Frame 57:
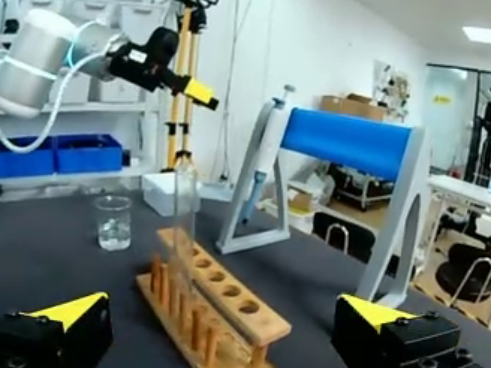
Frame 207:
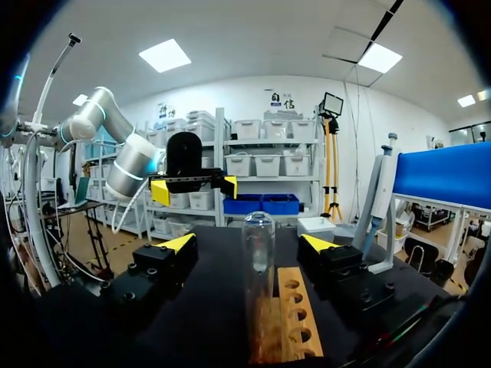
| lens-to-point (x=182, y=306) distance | 0.206 m. |
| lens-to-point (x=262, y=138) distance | 1.854 m. |
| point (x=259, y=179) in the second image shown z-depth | 1.754 m. |
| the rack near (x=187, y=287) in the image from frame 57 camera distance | 0.313 m. |
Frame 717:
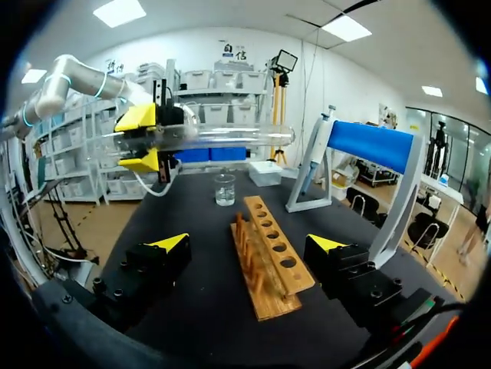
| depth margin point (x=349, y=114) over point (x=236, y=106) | 1.024 m. |
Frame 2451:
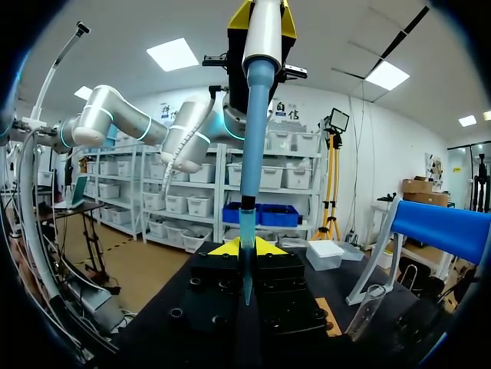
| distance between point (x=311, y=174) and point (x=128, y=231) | 2.899 m. |
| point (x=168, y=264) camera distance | 1.530 m. |
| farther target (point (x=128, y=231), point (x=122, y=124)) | Point (x=128, y=231). |
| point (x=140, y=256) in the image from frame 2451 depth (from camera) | 1.522 m. |
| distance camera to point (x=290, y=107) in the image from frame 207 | 2.256 m. |
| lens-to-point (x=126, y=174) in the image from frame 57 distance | 1.903 m. |
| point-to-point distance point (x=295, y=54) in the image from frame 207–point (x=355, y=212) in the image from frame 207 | 2.547 m. |
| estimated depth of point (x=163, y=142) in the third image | 0.117 m. |
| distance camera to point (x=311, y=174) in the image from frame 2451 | 2.095 m. |
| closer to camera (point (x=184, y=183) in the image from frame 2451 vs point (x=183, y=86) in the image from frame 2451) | Point (x=184, y=183) in the image from frame 2451. |
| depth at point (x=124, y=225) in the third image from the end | 2.105 m. |
